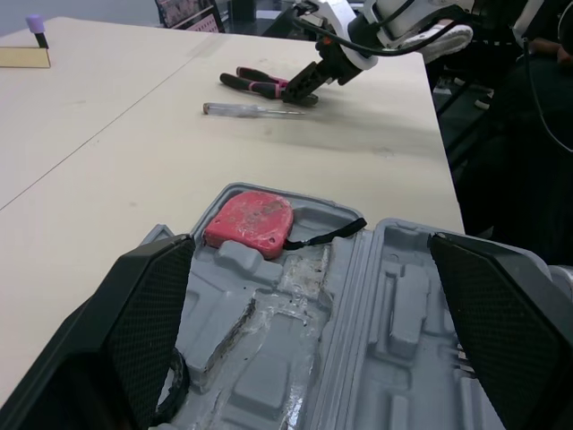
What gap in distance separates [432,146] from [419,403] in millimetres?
278

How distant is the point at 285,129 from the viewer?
0.396 m

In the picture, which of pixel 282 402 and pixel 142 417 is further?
pixel 282 402

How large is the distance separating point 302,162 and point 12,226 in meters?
0.253

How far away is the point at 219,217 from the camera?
10.39 inches

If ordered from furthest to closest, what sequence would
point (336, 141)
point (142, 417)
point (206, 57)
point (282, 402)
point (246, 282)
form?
point (206, 57)
point (336, 141)
point (246, 282)
point (282, 402)
point (142, 417)

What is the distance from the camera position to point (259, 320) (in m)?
0.212

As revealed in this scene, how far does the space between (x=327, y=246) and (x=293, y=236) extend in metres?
0.028

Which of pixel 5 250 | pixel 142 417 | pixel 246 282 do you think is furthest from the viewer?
pixel 5 250

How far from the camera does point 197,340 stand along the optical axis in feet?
0.645

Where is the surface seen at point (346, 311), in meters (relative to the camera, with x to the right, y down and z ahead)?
(0.036, 0.059, 0.212)

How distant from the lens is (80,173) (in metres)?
0.330

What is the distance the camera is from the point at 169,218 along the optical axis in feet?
0.950

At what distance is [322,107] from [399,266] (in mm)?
264

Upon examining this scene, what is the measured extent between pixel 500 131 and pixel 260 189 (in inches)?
30.52

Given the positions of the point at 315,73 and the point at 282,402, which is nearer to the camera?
the point at 282,402

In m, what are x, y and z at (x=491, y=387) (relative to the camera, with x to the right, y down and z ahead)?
(0.043, 0.036, 0.072)

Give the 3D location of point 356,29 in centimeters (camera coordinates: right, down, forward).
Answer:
(7.5, -20.0, 37.6)

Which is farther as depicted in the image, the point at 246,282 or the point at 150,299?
the point at 246,282

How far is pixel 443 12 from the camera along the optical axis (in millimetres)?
330

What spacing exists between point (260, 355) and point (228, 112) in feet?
1.012

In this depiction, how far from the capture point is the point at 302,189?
0.319 m

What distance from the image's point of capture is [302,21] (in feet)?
1.312
